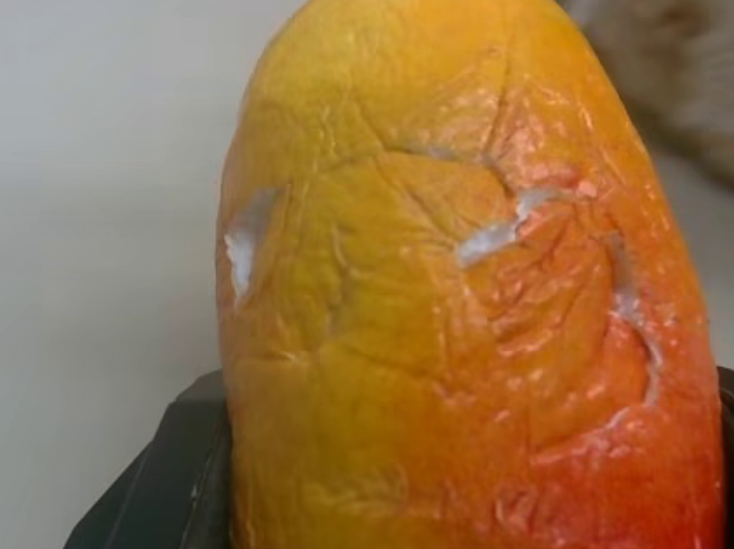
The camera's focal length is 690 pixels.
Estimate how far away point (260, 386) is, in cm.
6.5
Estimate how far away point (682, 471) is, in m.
0.062
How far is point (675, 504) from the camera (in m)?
0.061
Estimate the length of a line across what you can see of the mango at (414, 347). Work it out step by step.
True size: about 4.8 cm
Endpoints: (223, 360), (708, 328)
Size in the image = sqrt((708 - 223)^2 + (360 - 328)^2) = 486 px
